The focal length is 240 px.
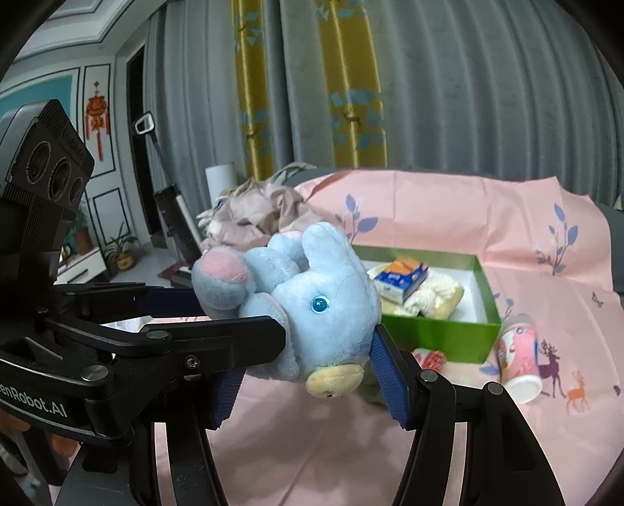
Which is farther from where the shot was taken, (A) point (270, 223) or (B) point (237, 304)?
(A) point (270, 223)

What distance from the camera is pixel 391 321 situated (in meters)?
0.264

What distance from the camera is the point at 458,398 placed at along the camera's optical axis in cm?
5.9

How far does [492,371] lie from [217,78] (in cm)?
163.5

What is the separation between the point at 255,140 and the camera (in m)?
1.105

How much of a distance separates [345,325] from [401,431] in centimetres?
18.8

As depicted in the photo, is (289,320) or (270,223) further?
(270,223)

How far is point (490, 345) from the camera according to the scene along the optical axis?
0.720ft

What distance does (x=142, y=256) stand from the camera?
1955 mm

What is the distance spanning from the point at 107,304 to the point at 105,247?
2304 millimetres

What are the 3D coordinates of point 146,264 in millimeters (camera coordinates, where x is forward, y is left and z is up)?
(1766, 1453, -78)

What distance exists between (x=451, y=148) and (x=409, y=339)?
34.83 inches

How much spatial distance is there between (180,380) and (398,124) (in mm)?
1074

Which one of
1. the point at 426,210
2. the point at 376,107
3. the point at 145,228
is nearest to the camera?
the point at 426,210

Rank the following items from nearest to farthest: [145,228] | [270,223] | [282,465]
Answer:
[282,465] < [270,223] < [145,228]

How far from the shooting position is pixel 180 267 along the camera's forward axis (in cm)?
152.7

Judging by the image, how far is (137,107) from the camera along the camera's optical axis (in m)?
1.508

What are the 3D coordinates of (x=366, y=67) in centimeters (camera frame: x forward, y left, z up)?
(79.8, -23.7, 81.0)

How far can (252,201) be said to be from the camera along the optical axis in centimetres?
61.1

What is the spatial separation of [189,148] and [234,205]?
1.045 metres

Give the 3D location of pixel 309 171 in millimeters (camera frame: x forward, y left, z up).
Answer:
(794, 7, 278)

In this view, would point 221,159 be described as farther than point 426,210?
Yes

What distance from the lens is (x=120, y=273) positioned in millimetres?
1646
